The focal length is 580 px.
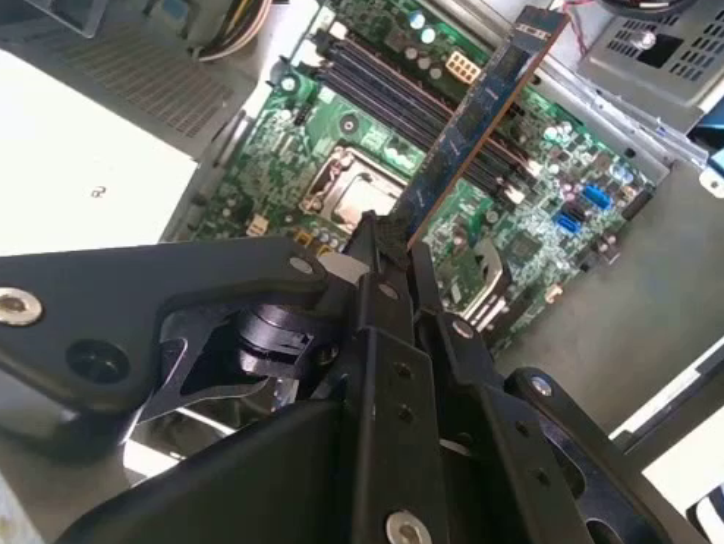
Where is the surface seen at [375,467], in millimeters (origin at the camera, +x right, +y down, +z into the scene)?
(2, 24, 70)

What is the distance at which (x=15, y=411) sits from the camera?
0.064 meters

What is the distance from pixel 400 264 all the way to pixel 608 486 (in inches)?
2.63

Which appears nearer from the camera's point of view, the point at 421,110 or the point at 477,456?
the point at 477,456

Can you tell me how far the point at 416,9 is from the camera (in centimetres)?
32.9

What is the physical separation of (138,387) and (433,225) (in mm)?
337

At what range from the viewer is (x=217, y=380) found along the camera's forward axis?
10.1cm

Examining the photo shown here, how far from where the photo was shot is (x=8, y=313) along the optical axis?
68 millimetres

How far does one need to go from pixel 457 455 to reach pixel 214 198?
325mm

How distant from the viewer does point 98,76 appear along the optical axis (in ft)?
0.766

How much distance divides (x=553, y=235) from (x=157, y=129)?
273 mm

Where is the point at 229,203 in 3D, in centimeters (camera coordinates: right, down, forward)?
(-8.6, -4.4, 37.7)

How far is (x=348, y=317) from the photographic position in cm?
11.4

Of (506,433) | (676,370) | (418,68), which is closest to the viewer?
(506,433)

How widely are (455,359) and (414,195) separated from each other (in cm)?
6.5

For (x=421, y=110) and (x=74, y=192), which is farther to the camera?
(x=421, y=110)

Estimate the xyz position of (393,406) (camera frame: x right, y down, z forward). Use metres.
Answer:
(0.005, 0.019, 0.082)

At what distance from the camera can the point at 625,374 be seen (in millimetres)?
329

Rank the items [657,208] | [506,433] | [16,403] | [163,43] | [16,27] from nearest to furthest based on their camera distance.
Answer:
[16,403] < [506,433] < [16,27] < [163,43] < [657,208]

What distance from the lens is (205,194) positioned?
387mm

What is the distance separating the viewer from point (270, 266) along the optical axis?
0.104 m

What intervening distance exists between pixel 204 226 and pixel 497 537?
0.349 metres

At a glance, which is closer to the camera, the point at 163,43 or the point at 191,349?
the point at 191,349
